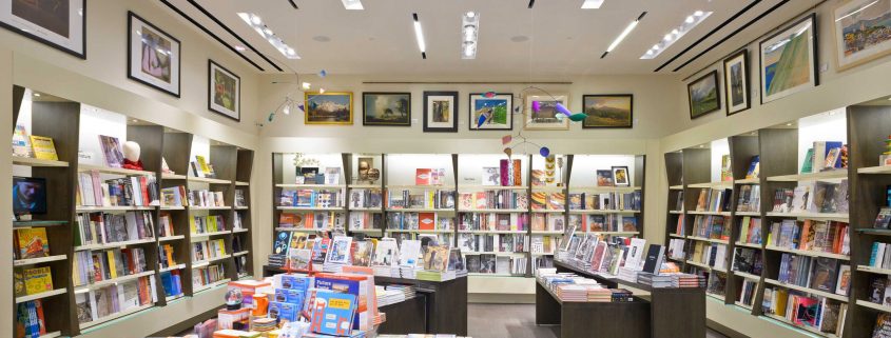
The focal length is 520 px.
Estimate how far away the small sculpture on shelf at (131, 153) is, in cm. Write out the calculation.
Edges: (132, 141), (132, 169)
Physical size ≈ 28.4 cm
Size in the image = 169 - 141 = 28 px
Distance = focal length × physical size / size in the image = 520 × 28.4 / 28 = 527.4 cm
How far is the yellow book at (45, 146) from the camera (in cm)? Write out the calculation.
Edges: (30, 136), (57, 160)
Physical size ≈ 28.5 cm
Size in the image = √((57 - 30)² + (160 - 136)²) = 36 px
Distance = focal length × physical size / size in the image = 520 × 28.5 / 36 = 411.7 cm
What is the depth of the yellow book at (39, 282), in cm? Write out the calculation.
Edges: (24, 280), (53, 280)
Physical size ≈ 21.2 cm
Size in the image = 53 - 24 = 29 px
Distance = focal length × physical size / size in the image = 520 × 21.2 / 29 = 380.1 cm
